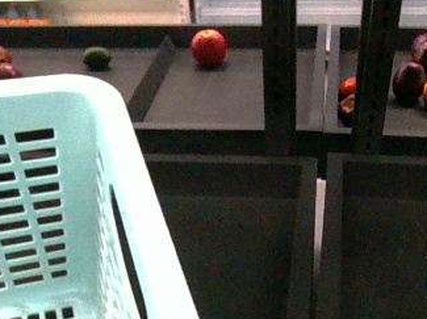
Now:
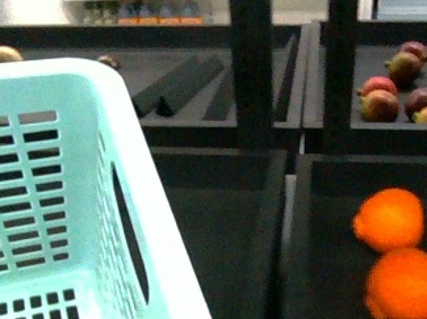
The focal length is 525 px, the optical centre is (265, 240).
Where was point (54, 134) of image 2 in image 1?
[52, 152]
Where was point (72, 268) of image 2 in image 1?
[71, 285]
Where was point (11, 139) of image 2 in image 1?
[7, 158]
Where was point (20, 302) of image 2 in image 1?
out of view
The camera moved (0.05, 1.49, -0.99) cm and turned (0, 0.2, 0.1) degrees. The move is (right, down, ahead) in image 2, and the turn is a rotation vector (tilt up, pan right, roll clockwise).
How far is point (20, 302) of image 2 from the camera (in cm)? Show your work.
In image 1: out of view, so can't triangulate
Depth ≈ 44.4 cm
